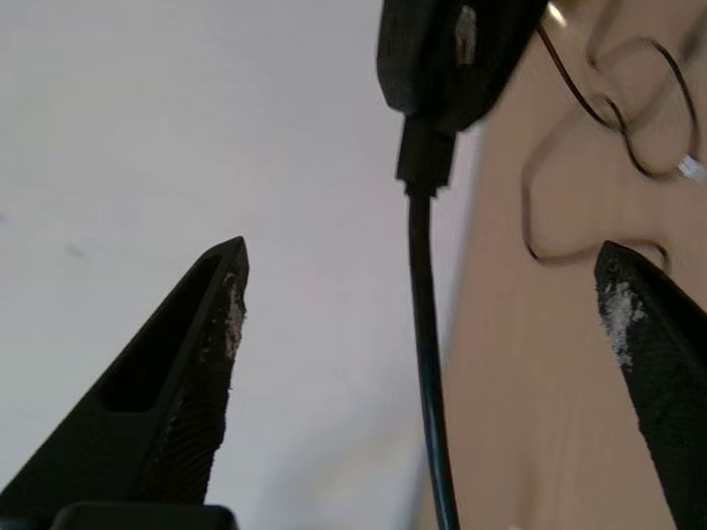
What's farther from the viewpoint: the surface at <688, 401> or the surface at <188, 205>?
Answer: surface at <188, 205>
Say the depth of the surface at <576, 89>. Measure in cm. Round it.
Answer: 46
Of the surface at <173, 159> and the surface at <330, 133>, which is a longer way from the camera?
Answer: surface at <330, 133>
